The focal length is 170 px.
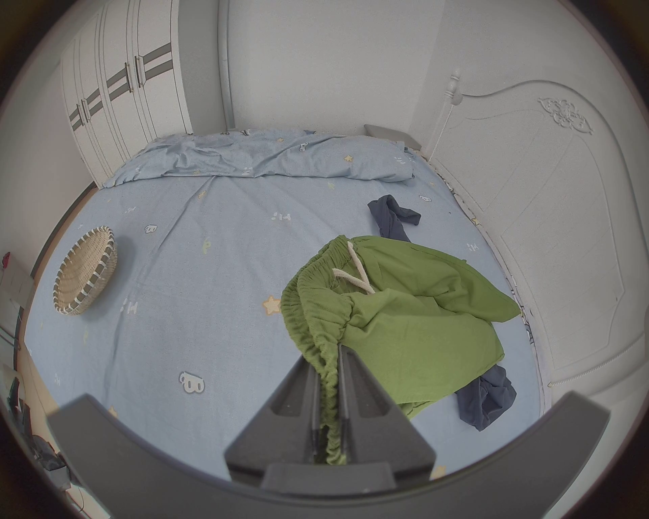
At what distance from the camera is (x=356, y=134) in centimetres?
129.8

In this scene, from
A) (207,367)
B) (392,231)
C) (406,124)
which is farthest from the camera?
(406,124)

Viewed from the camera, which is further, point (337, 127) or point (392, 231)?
point (337, 127)

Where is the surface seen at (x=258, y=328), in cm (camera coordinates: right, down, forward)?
(-11.4, 12.0, 28.3)

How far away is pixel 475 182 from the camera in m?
0.58

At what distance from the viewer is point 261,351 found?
261mm

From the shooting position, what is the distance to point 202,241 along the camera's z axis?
37.4cm

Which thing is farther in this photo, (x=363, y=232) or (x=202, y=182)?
(x=202, y=182)

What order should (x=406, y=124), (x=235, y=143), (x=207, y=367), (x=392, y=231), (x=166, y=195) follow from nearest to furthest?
(x=207, y=367) < (x=392, y=231) < (x=166, y=195) < (x=235, y=143) < (x=406, y=124)

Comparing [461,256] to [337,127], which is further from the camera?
[337,127]

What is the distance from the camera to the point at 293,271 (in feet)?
1.17

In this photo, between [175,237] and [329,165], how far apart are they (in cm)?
53.3

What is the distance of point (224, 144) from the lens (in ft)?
2.08

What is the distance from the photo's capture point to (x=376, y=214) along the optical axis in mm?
460

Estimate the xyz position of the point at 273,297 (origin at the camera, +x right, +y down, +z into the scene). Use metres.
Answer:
(-0.094, 0.071, 0.320)

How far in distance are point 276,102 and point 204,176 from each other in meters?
1.09

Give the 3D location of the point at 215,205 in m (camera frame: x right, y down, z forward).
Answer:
(-0.317, -0.159, 0.452)

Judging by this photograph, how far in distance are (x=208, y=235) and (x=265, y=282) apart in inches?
8.27

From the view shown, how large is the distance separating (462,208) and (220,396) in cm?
94.7

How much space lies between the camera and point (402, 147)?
0.73m

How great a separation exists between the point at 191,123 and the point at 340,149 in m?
1.02

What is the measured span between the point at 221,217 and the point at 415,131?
1.58m

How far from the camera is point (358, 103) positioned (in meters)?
1.09
